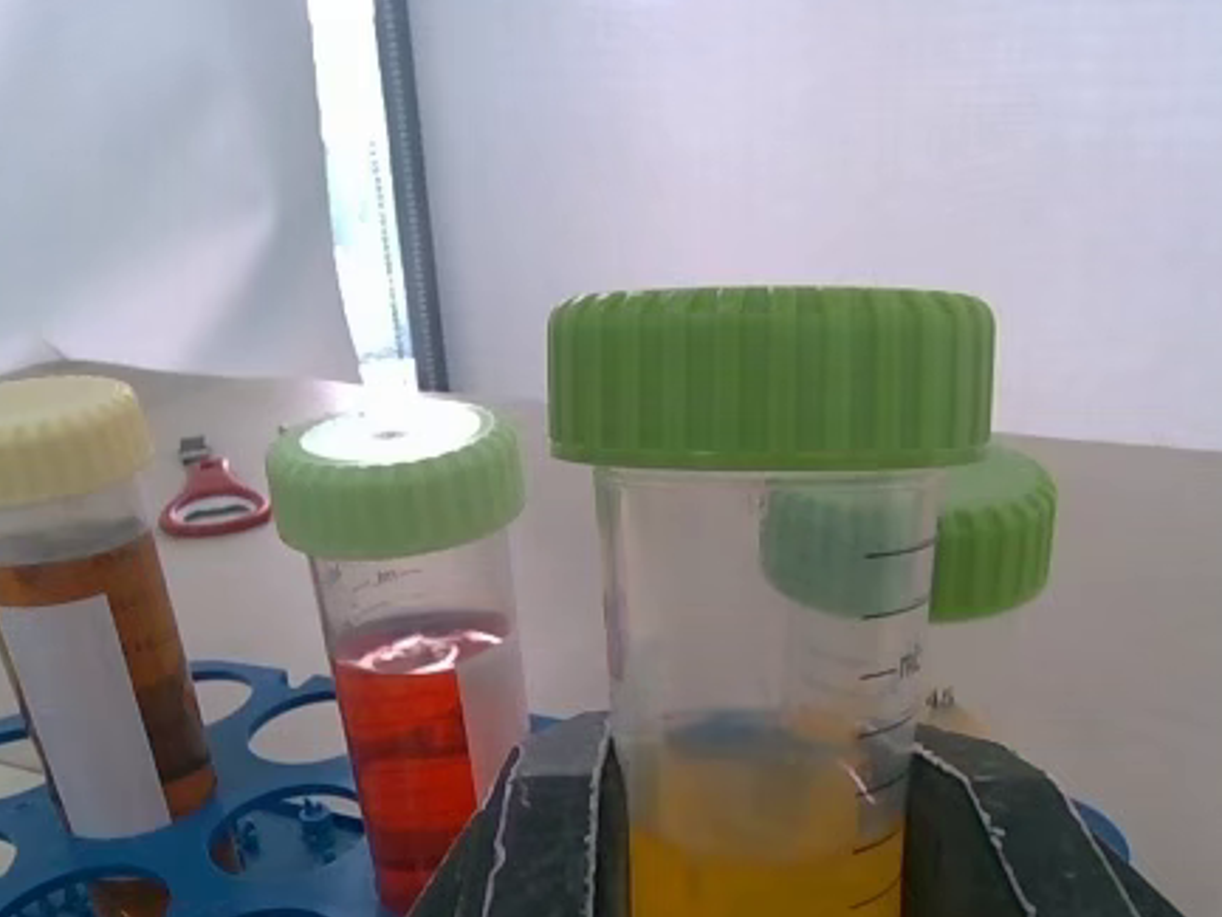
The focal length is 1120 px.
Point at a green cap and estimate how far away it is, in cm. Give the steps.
Location: (721, 376)
Edges: (551, 379), (991, 379)
Apparent span = 991 - 551 = 440 px
True span ≈ 3.1 cm
Distance from the camera = focal length · true span / apparent span = 1120 · 3.1 / 440 = 7.9 cm
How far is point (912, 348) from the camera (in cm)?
7.1
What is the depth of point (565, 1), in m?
0.737
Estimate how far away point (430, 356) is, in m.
0.863
